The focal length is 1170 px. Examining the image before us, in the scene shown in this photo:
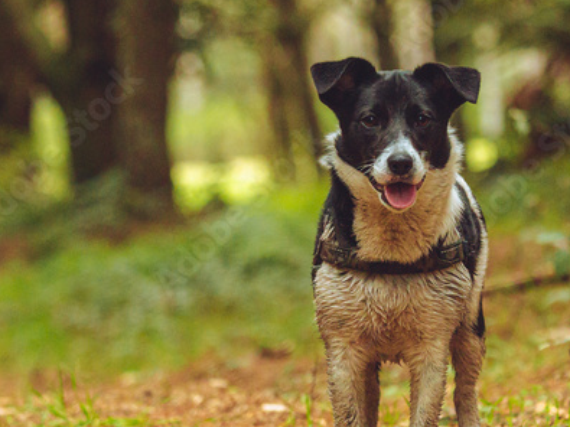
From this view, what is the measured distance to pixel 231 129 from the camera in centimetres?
4257

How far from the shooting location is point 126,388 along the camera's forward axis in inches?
298

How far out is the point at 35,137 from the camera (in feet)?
58.5

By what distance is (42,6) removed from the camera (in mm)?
16782

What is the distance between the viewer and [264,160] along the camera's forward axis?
2243 cm

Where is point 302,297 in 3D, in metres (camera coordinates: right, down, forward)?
(0.16, 0.77, 10.65)

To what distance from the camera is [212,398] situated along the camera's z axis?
690 centimetres

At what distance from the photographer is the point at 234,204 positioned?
1417 centimetres

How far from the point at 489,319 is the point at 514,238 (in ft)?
4.95

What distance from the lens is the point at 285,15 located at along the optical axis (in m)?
17.9

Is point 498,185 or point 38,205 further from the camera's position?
point 38,205

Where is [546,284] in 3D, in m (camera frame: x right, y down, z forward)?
(1.73, 0.47, 7.62)

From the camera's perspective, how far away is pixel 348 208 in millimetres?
4615

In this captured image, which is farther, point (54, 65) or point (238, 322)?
point (54, 65)

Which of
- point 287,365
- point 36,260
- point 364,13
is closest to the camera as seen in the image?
point 287,365

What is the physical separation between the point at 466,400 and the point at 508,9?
7.83 meters

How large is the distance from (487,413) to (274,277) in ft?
18.1

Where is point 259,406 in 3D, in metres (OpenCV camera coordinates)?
(-0.14, 1.07, 6.51)

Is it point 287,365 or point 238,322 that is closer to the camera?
point 287,365

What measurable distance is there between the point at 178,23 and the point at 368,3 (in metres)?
3.15

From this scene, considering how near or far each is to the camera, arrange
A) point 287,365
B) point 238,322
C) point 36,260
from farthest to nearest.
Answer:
1. point 36,260
2. point 238,322
3. point 287,365

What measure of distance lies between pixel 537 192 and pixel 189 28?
8.20 m

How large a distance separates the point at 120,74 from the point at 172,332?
5076 millimetres
